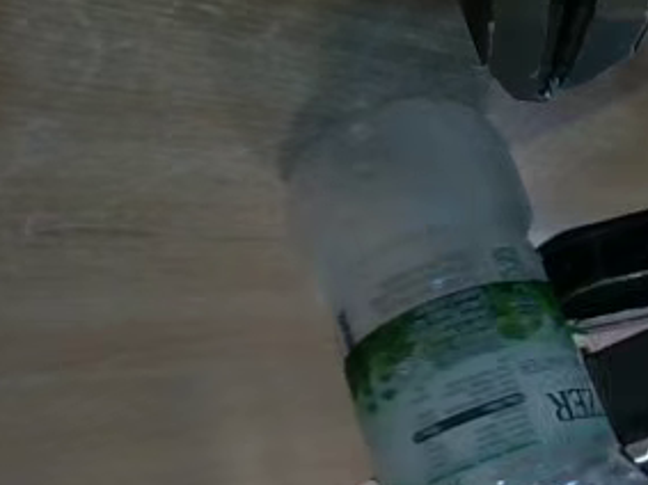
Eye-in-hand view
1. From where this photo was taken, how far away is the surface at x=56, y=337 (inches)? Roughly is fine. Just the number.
11
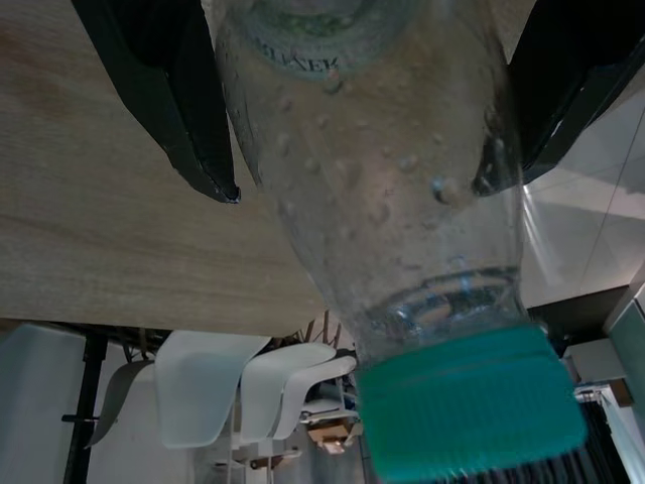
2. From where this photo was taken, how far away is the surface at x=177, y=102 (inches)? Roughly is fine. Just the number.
3
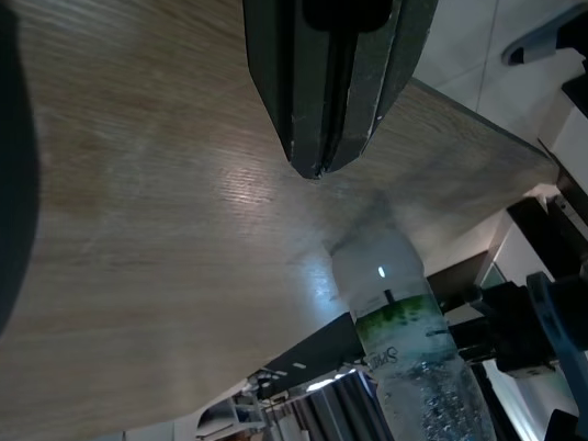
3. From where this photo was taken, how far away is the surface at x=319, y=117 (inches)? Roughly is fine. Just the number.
3
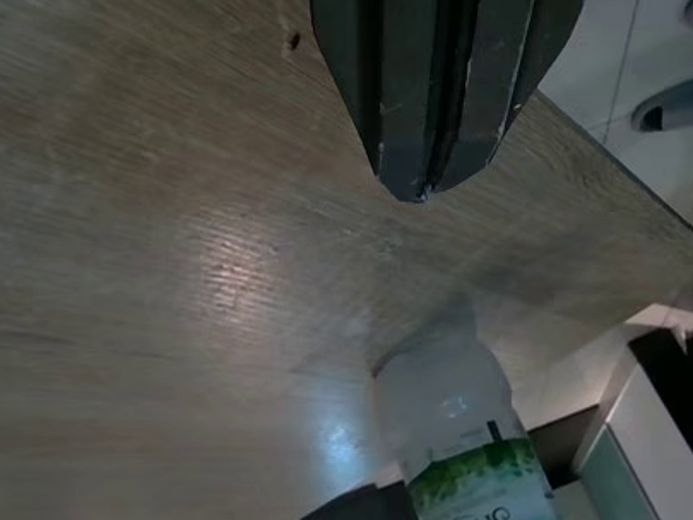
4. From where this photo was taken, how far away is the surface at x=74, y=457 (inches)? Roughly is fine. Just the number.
11
